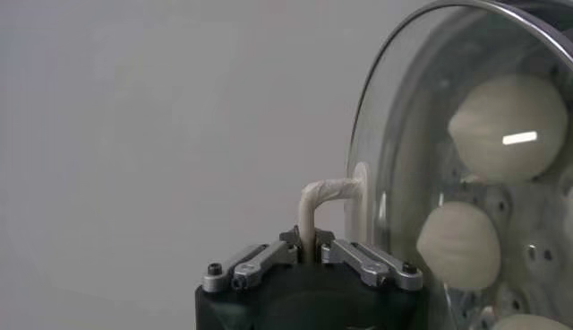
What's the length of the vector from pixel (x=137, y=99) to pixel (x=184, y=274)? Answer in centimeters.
30.2 cm
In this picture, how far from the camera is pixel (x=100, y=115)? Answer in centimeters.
48.8 cm
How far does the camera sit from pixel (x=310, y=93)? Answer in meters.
0.526 m
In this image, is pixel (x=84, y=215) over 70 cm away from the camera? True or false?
false
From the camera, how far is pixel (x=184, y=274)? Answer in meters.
0.468 m
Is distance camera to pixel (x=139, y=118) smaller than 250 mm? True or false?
false
